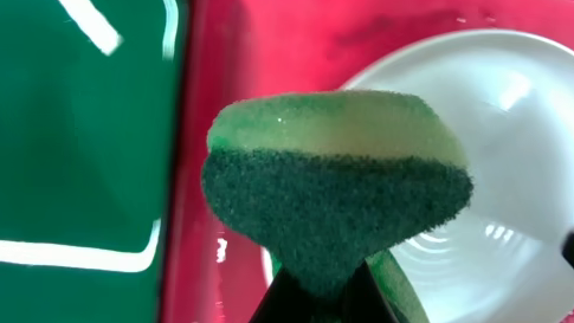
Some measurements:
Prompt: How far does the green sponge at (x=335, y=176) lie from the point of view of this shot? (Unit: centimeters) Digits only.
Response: 6.9

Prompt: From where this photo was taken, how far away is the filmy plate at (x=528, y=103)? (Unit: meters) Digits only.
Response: 0.193

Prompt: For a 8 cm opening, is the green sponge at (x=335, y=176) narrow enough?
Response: yes

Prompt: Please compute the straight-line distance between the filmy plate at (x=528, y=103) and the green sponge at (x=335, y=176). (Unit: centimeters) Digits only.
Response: 16.1

